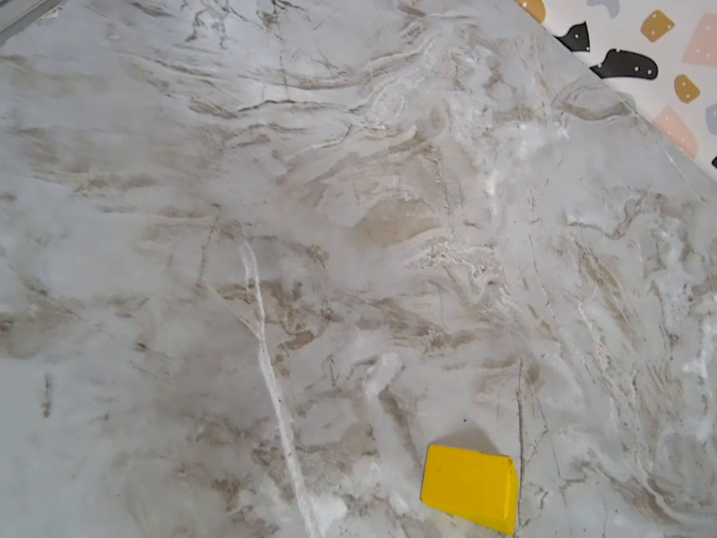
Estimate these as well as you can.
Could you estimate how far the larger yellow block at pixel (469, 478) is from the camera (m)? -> 0.24m.
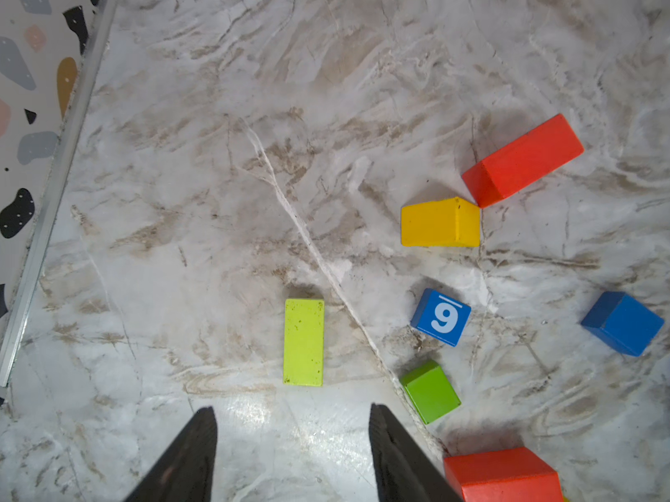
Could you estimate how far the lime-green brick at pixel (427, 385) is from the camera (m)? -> 0.20m.
